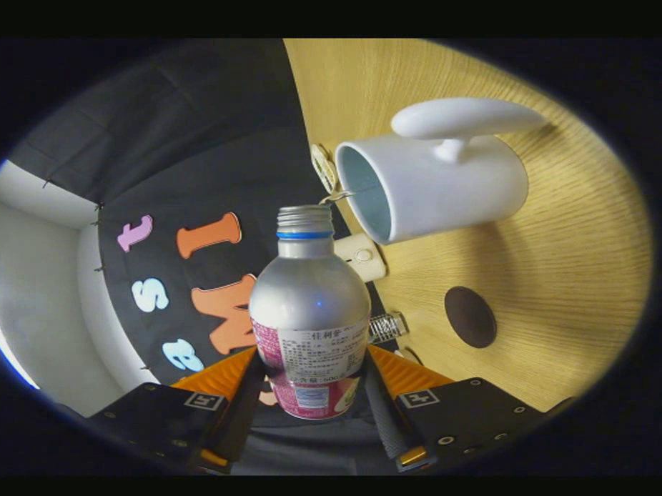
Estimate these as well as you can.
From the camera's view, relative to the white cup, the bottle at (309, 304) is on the left.
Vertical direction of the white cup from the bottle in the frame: up
